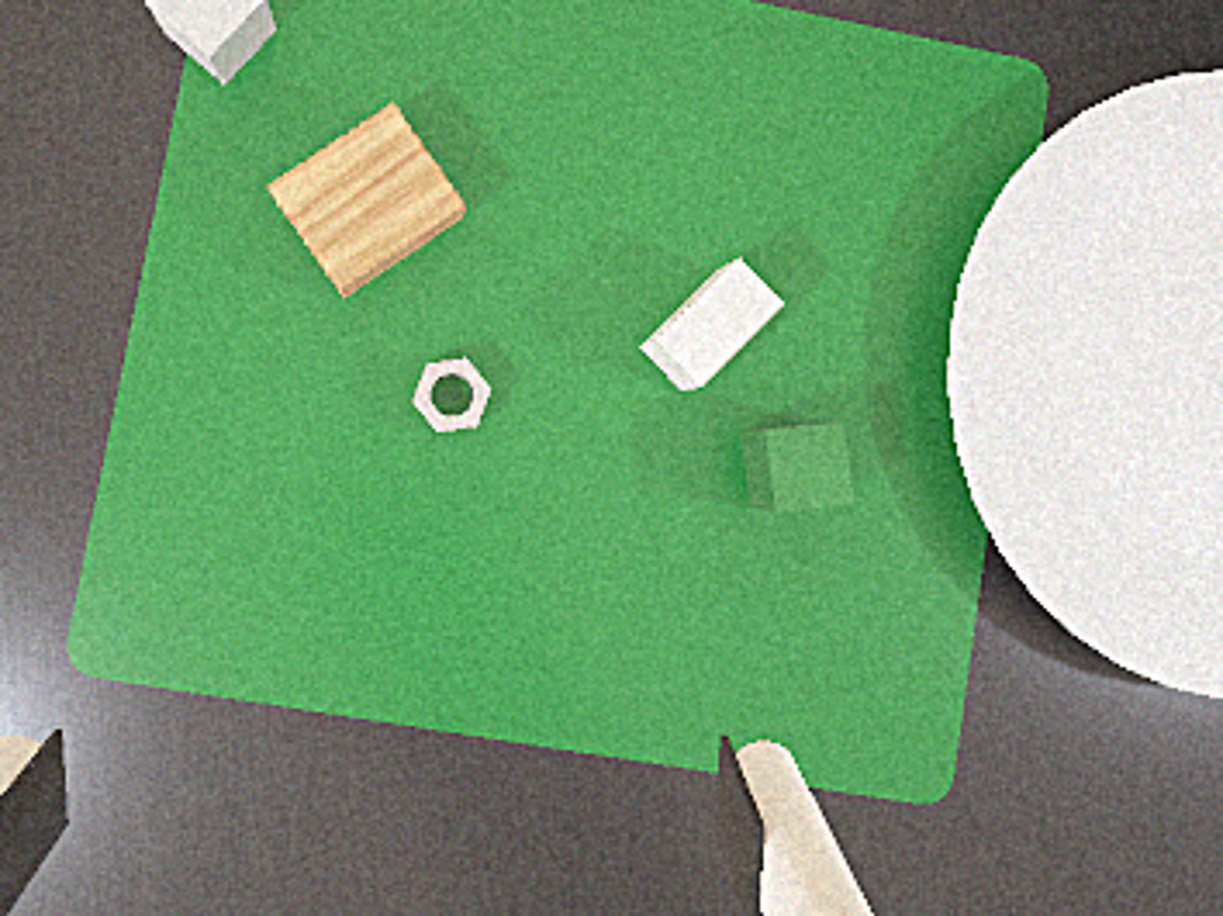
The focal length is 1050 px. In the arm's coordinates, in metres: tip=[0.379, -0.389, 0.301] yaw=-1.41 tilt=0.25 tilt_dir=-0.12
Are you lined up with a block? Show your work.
Block: pixel (367, 198)
Where the gripper would land: (412, 536)
Error right in the picture ≈ -0.018 m
Error up in the picture ≈ 0.125 m
Picture right, in the arm's axes = (cos(yaw), sin(yaw)) = (cos(-1.41), sin(-1.41)) = (0.160, -0.987)
Picture up, in the arm's axes = (-sin(yaw), cos(yaw)) = (0.987, 0.160)
Move = error right * picture right + error up * picture up = -0.018 * (0.160, -0.987) + 0.125 * (0.987, 0.160) = (0.120, 0.038) m
Goal = tip + move = (0.379, -0.389) + (0.120, 0.038) = (0.499, -0.351) m
Distance to move = sqrt(0.120^2 + 0.038^2) = 0.126 m
Lined up (within 0.02 m)? 0.126 >= 0.02, so no
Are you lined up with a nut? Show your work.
Nut: pixel (450, 371)
Where the gripper would land: (412, 536)
Error right in the picture ≈ 0.013 m
Error up in the picture ≈ 0.063 m
Picture right, in the arm's axes = (cos(yaw), sin(yaw)) = (cos(-1.41), sin(-1.41)) = (0.160, -0.987)
Picture up, in the arm's axes = (-sin(yaw), cos(yaw)) = (0.987, 0.160)
Move = error right * picture right + error up * picture up = 0.013 * (0.160, -0.987) + 0.063 * (0.987, 0.160) = (0.064, -0.003) m
Goal = tip + move = (0.379, -0.389) + (0.064, -0.003) = (0.443, -0.392) m
Distance to move = sqrt(0.064^2 + (-0.003)^2) = 0.064 m
Lined up (within 0.02 m)? 0.064 >= 0.02, so no
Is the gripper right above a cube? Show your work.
Cube: pixel (796, 468)
Where the gripper would land: (412, 536)
Error right in the picture ≈ 0.139 m
Error up in the picture ≈ 0.028 m
Picture right, in the arm's axes = (cos(yaw), sin(yaw)) = (cos(-1.41), sin(-1.41)) = (0.160, -0.987)
Picture up, in the arm's axes = (-sin(yaw), cos(yaw)) = (0.987, 0.160)
Move = error right * picture right + error up * picture up = 0.139 * (0.160, -0.987) + 0.028 * (0.987, 0.160) = (0.050, -0.133) m
Goal = tip + move = (0.379, -0.389) + (0.050, -0.133) = (0.429, -0.522) m
Distance to move = sqrt(0.050^2 + (-0.133)^2) = 0.142 m
Lined up (within 0.02 m)? 0.142 >= 0.02, so no
